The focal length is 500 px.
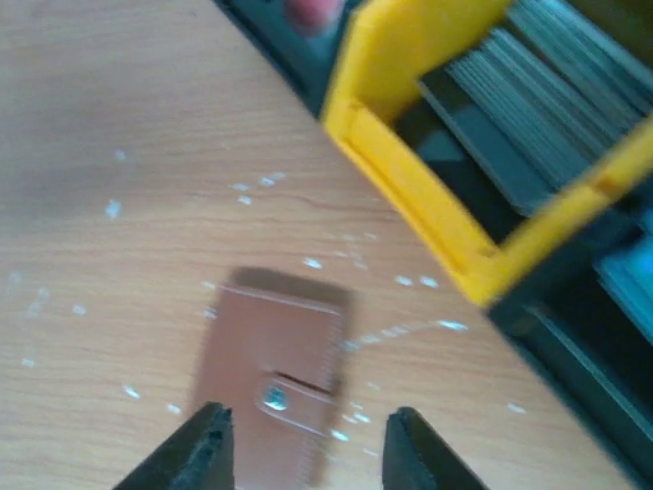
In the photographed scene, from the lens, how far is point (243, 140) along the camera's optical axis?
12.20 inches

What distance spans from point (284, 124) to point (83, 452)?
0.786ft

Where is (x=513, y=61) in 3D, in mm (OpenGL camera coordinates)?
(90, 88, -245)

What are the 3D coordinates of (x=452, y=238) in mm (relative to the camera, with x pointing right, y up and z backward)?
(55, 3, -219)

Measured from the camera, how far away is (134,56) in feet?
1.164

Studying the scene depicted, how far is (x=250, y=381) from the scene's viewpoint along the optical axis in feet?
0.852

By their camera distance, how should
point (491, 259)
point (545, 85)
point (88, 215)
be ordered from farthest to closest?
point (88, 215)
point (545, 85)
point (491, 259)

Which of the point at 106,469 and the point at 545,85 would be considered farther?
the point at 106,469

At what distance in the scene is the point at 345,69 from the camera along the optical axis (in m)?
0.232

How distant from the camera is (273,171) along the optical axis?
299 millimetres

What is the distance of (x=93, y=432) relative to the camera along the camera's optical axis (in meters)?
0.302

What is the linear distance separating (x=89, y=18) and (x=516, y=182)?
34.0cm

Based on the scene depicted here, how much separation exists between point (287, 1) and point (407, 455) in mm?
286

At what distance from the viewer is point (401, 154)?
230mm

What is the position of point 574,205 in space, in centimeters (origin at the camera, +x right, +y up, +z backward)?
(8.3, 1.3, -17.0)

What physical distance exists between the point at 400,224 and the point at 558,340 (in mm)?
101

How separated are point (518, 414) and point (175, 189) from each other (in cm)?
23.6

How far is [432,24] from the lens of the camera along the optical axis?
9.23 inches

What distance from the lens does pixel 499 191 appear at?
0.242 metres

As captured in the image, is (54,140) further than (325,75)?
Yes

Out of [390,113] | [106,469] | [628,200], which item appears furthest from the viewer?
[106,469]

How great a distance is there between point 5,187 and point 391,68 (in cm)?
30.9

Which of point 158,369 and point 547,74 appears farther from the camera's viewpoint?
point 158,369
